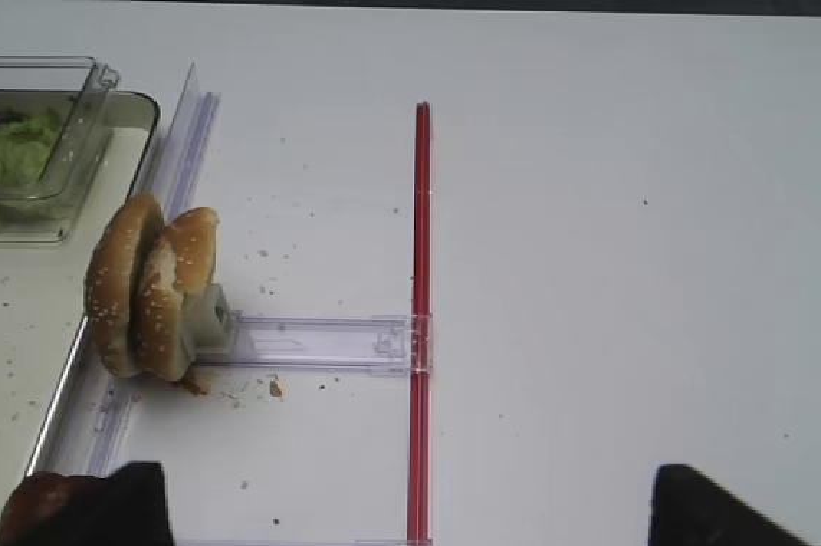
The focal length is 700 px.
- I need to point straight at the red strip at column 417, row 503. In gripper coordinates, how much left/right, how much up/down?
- 0.005 metres right; 0.140 metres down.
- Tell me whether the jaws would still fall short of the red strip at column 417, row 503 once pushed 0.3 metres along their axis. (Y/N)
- N.
